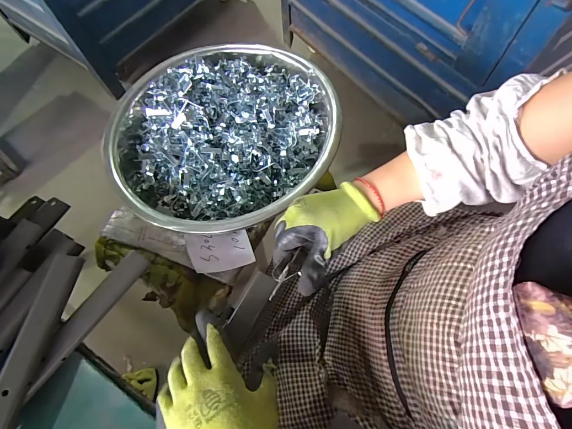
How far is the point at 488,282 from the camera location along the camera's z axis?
19.8cm

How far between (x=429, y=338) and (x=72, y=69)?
200.6cm

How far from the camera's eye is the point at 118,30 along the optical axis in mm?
1285

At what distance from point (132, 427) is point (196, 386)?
107 millimetres

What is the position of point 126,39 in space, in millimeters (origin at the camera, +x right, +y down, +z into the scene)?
(-704, -770, 1350)

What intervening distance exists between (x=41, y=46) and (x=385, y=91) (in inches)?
74.92

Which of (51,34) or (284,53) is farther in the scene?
(51,34)

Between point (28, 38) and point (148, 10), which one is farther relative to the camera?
point (28, 38)

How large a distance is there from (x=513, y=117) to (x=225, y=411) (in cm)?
37.6

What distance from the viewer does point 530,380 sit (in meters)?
0.15

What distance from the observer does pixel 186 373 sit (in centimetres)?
27.2

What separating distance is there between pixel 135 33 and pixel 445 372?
168.2cm

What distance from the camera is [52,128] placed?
1.49m

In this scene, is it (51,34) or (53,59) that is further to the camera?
(53,59)

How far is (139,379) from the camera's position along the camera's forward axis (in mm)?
942

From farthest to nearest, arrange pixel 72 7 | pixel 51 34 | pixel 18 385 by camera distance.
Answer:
pixel 51 34 > pixel 72 7 > pixel 18 385

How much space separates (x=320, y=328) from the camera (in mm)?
482

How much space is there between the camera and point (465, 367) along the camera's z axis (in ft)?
0.65

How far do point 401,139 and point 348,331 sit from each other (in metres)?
1.06

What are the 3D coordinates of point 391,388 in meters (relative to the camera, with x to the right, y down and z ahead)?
(0.124, 0.203, 0.358)

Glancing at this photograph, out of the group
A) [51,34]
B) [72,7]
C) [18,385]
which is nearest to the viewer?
[18,385]

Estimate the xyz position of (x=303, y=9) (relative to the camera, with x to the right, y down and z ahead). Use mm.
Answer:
(72, -836, 1245)

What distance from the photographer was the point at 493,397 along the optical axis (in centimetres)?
17.0
